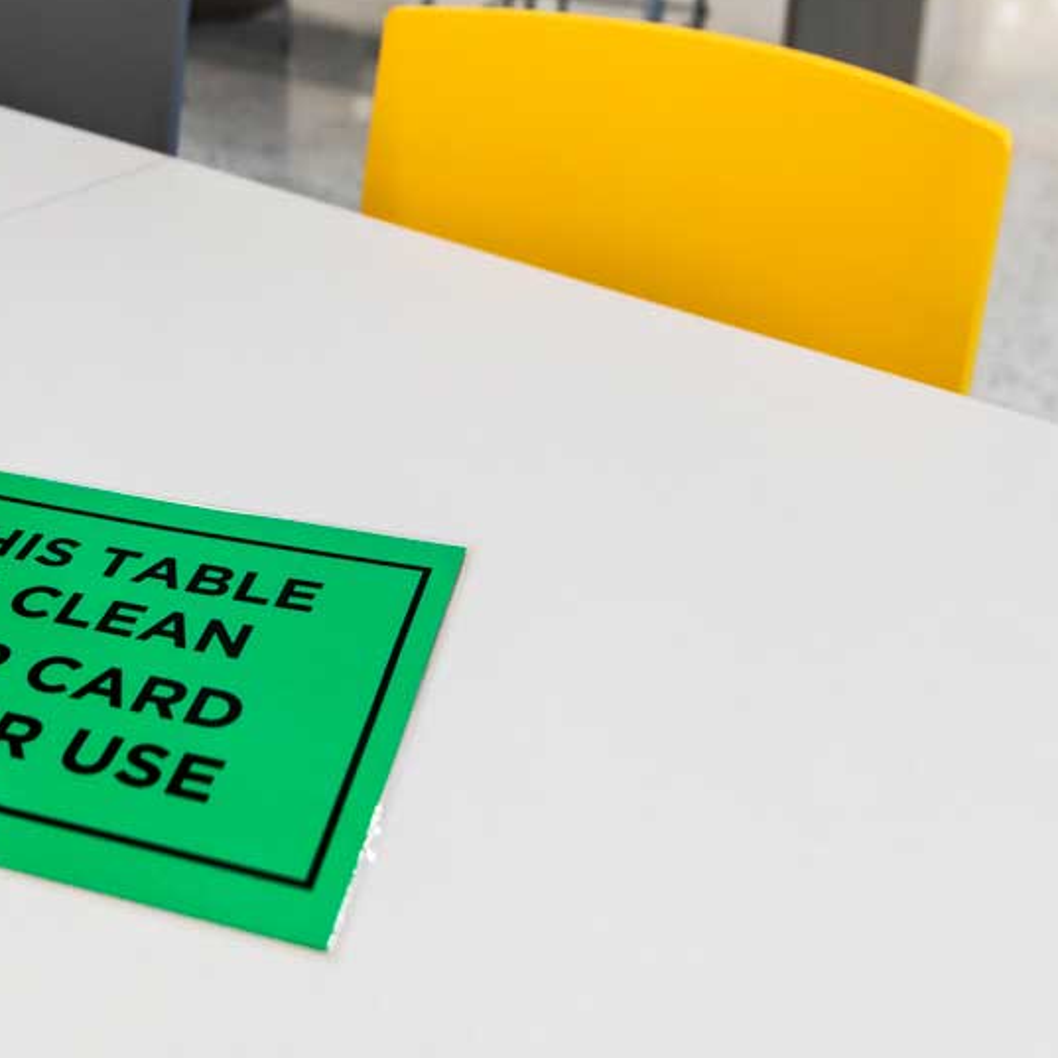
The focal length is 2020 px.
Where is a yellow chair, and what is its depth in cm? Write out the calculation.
Position in the image: (696, 178)
Edges: (375, 93), (993, 253)
Size in pixels = √((993 - 375)² + (253 - 93)²) = 638 px
Actual size ≈ 41.2 cm
Distance from the camera = focal length · actual size / size in pixels = 2020 · 41.2 / 638 = 130.4 cm
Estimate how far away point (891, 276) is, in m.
1.21
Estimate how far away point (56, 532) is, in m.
0.96
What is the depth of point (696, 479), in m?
0.99
